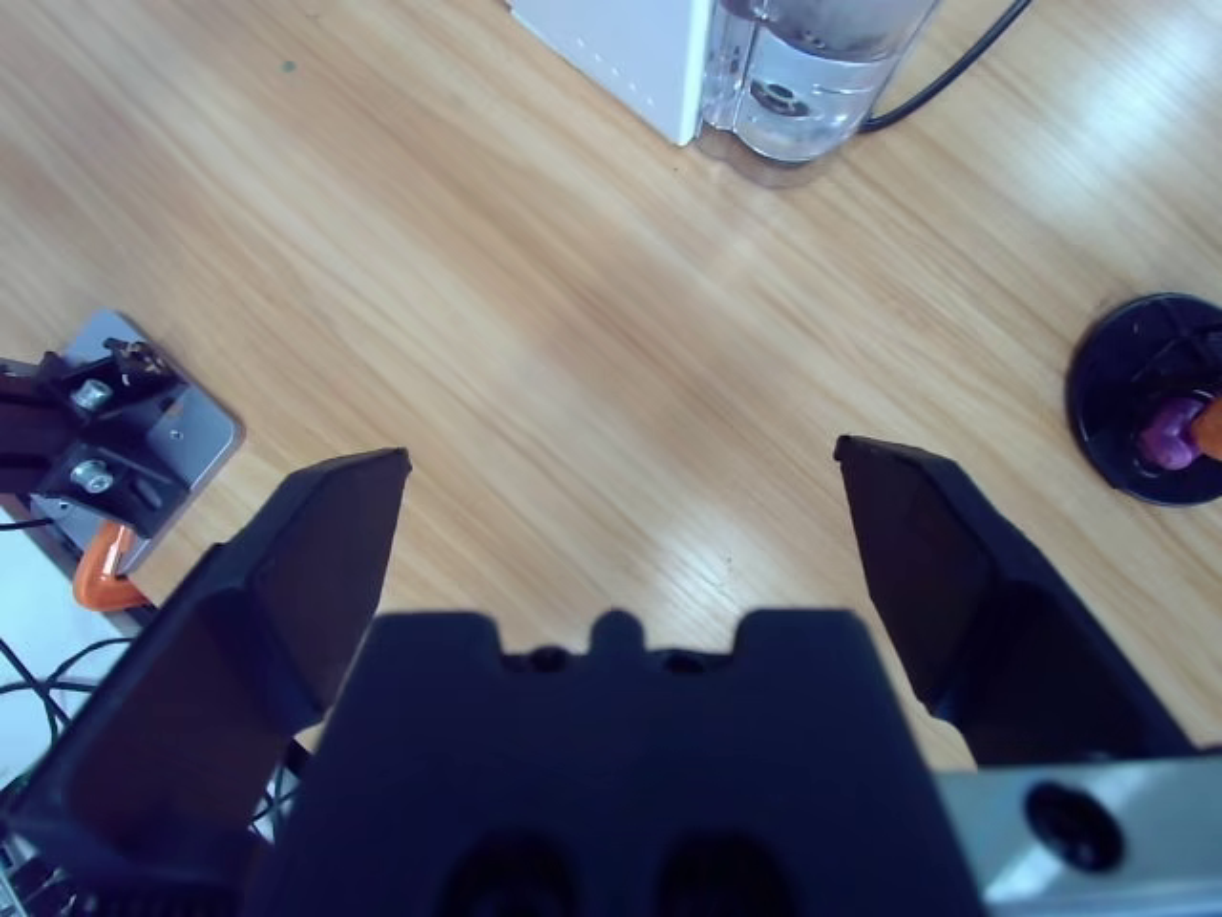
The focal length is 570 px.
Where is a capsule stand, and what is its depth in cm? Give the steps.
Pixel: (1148, 404)
Edge pixels: (1143, 298), (1143, 499)
Size in the image = 499 - 298 = 201 px
Actual size ~ 10.4 cm
Depth = focal length * actual size / size in the image = 570 * 10.4 / 201 = 29.5 cm
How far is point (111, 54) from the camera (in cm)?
32.1
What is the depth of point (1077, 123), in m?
0.298
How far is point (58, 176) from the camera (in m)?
0.320
